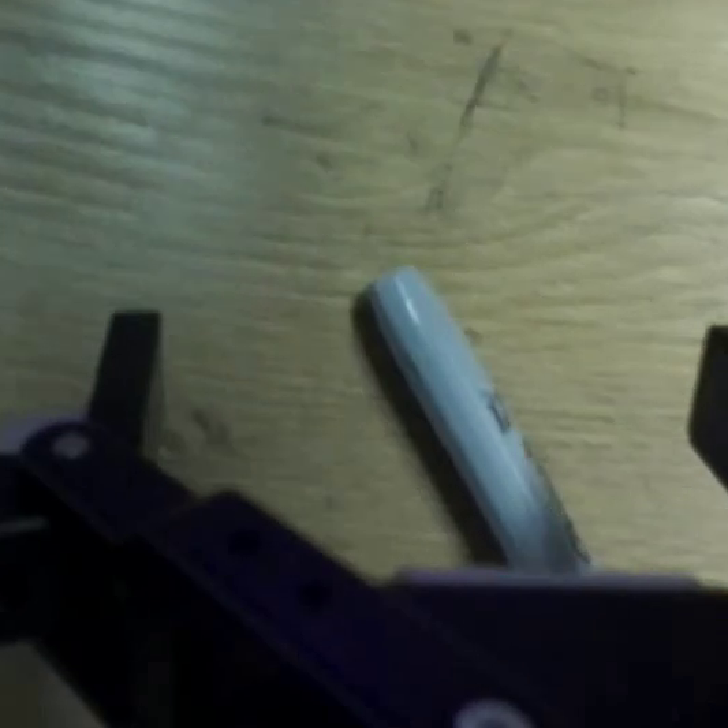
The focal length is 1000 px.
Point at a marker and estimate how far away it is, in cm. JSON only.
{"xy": [452, 385], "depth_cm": 20.0}
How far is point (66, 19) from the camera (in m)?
0.208
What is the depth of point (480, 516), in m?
0.215
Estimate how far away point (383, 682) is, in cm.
7.3
